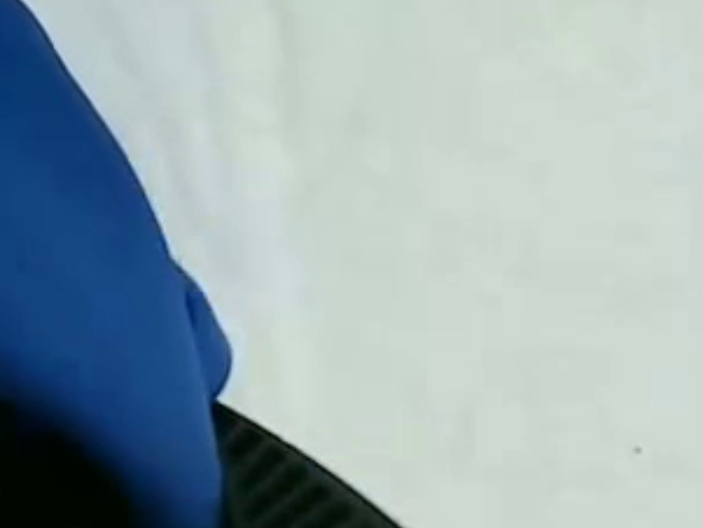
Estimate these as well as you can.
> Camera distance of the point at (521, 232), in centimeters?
16 centimeters
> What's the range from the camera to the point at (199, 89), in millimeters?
151 millimeters
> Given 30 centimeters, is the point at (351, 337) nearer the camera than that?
yes
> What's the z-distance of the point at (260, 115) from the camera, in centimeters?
15 centimeters
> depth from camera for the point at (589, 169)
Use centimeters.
16 centimeters
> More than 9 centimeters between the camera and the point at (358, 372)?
yes
